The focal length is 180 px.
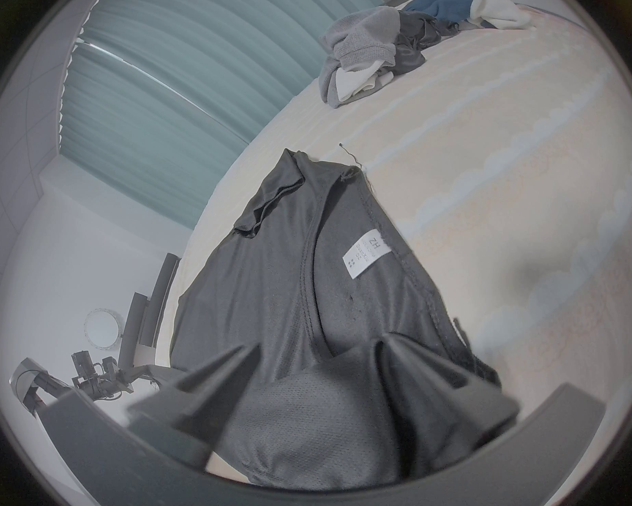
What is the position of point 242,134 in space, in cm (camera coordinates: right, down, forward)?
(-65.2, -104.3, 131.9)

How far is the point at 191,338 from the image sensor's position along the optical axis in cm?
28.0

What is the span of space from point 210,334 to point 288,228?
0.195 m

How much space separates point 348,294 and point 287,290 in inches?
2.41

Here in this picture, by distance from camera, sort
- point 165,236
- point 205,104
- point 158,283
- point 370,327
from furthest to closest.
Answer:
point 165,236
point 158,283
point 205,104
point 370,327

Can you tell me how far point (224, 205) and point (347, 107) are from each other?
0.511 m

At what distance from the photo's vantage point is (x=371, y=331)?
0.302ft

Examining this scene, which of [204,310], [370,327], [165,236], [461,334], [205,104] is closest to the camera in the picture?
[461,334]

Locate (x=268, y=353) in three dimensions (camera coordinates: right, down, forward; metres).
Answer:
(-0.039, 0.082, 0.131)

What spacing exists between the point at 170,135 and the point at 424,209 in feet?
6.873

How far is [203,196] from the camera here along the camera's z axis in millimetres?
1863

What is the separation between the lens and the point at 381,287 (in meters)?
0.098

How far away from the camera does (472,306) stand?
6.4 centimetres

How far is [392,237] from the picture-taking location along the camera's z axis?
0.108 meters

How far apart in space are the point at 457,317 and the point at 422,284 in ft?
0.079

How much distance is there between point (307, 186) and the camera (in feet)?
0.673

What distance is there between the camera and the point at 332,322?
0.110m

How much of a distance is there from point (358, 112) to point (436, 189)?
0.200 metres

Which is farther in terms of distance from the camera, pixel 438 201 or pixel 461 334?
pixel 438 201

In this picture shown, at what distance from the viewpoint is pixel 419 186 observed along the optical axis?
0.110 meters

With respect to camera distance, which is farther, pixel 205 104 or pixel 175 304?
pixel 205 104

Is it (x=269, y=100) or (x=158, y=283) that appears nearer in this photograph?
(x=269, y=100)

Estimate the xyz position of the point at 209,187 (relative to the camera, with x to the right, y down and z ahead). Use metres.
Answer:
(-1.220, -0.745, 1.760)
